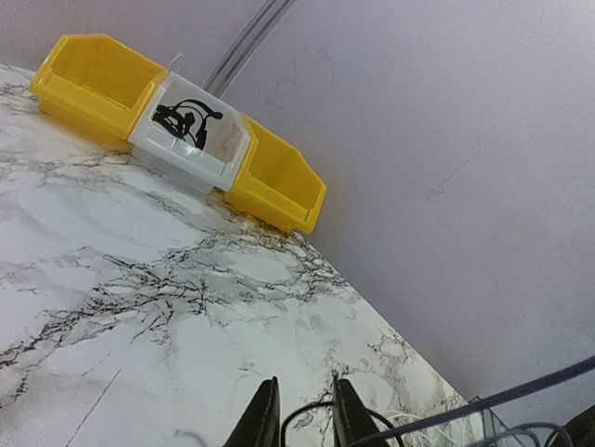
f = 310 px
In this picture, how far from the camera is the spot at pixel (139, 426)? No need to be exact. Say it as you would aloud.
eleven centimetres
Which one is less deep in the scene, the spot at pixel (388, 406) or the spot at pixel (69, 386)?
the spot at pixel (69, 386)
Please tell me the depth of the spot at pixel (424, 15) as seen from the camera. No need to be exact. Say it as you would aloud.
forty-one centimetres
